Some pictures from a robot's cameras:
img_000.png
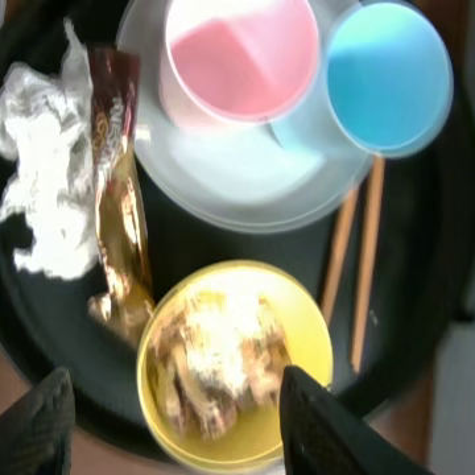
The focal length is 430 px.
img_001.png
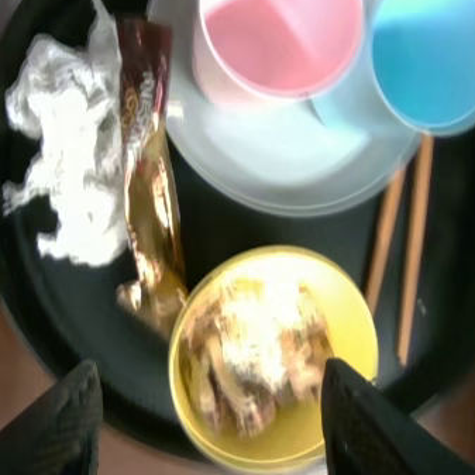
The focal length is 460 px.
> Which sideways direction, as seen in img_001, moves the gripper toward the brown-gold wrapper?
left
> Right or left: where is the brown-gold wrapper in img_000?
left
